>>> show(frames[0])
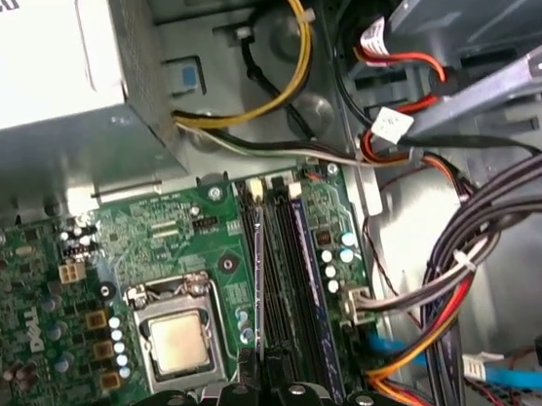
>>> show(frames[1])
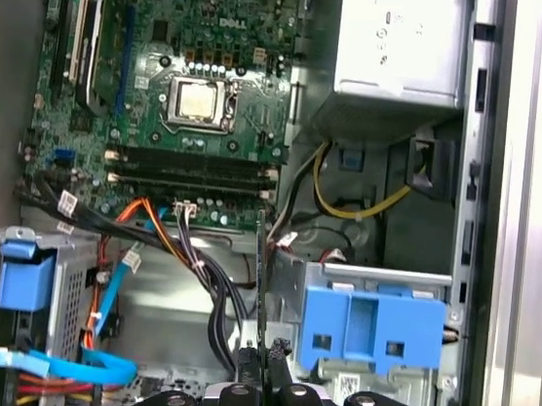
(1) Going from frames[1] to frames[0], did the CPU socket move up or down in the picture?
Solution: Down.
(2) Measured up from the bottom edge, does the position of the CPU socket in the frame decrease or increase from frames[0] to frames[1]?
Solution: Increase.
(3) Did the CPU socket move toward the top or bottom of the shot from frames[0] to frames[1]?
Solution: Top.
